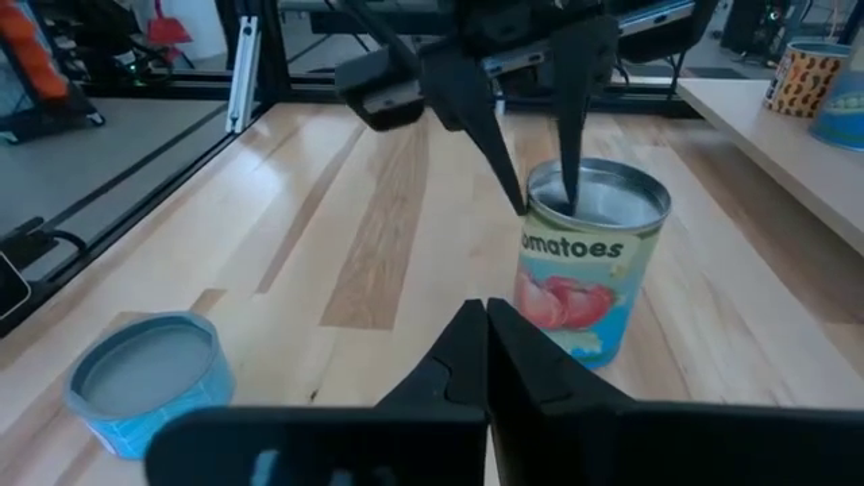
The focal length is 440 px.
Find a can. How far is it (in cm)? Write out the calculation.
Pixel: (586, 250)
Edge pixels: (521, 234), (642, 278)
Apparent size = sqrt((642 - 521)^2 + (278 - 234)^2) = 129 px
True size ≈ 6.0 cm
Depth = focal length * true size / apparent size = 440 * 6.0 / 129 = 20.5 cm
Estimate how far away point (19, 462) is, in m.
0.201
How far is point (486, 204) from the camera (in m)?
0.388
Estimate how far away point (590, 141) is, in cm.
50.2
